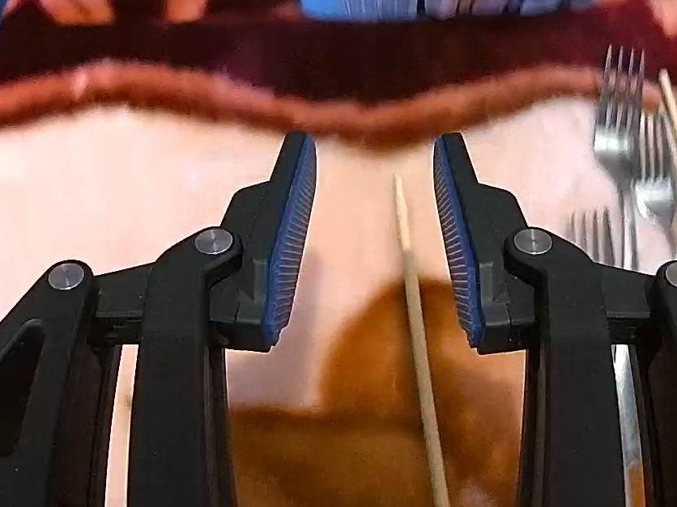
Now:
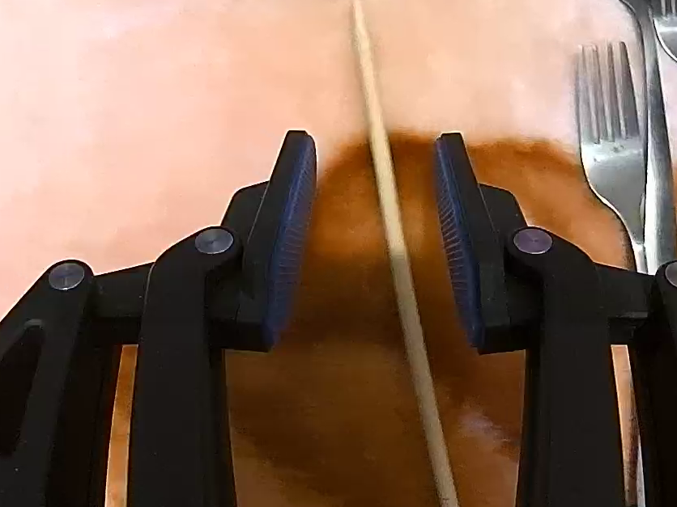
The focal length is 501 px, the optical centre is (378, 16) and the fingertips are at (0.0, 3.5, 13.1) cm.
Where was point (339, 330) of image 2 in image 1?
[366, 420]
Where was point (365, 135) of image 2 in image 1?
[401, 279]
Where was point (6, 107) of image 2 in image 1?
[97, 227]
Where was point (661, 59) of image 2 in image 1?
[637, 221]
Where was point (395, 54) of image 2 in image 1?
[426, 218]
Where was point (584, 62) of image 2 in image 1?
[573, 224]
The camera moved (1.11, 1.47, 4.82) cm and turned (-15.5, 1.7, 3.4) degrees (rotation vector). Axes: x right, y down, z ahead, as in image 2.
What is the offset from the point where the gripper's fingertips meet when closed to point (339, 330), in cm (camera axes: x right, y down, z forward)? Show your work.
In image 1: (366, 420)
Lens distortion: too large to triangulate
Depth by eye ≈ 11.7 cm
Right of the camera ≈ -1.1 cm
Down from the camera ≈ 8.6 cm
From the fingertips = (right, down, depth) − fingertips = (-1.1, 8.6, 11.7) − (0.0, 3.5, 13.1) = (-1.1, 5.1, -1.4) cm
Between the fingers? no
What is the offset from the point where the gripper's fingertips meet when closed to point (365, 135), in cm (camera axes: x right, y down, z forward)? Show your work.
In image 1: (401, 279)
Lens distortion: too large to triangulate
Depth by eye ≈ 14.4 cm
Right of the camera = (x − centre x) × depth ÷ focal length = (365 − 378) × 14.4 ÷ 501 = -0.4 cm
Down from the camera = (y − centre y) × depth ÷ focal length = (135 − 16) × 14.4 ÷ 501 = 3.4 cm
From the fingertips = (right, down, depth) − fingertips = (-0.4, 3.4, 14.4) − (0.0, 3.5, 13.1) = (-0.4, -0.1, 1.3) cm
Between the fingers? maybe
